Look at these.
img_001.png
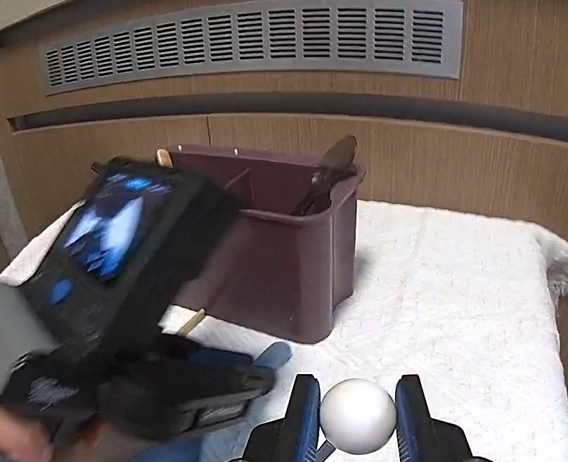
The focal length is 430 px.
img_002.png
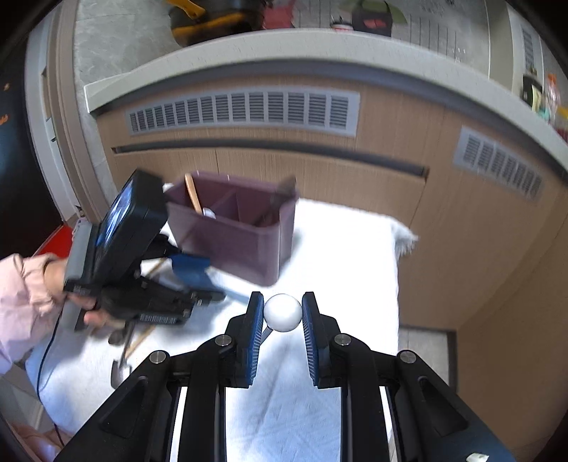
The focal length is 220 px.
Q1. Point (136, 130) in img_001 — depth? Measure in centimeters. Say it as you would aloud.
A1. fifty-seven centimetres

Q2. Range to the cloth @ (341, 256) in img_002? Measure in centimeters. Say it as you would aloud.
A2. thirty-three centimetres

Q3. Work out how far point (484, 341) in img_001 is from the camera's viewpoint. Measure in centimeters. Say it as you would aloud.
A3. twenty-eight centimetres

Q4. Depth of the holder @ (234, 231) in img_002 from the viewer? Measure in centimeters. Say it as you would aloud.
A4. twenty-three centimetres

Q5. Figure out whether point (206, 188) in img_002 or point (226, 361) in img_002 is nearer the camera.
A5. point (226, 361) in img_002

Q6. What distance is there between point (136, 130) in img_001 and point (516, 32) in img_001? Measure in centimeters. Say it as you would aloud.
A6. forty-eight centimetres

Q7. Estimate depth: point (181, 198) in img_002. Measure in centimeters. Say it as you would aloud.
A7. thirty-one centimetres

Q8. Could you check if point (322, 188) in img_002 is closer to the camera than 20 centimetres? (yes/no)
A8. no

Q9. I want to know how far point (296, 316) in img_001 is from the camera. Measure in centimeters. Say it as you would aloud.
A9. twenty-nine centimetres

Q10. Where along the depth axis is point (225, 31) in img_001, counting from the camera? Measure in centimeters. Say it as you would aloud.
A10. forty-five centimetres

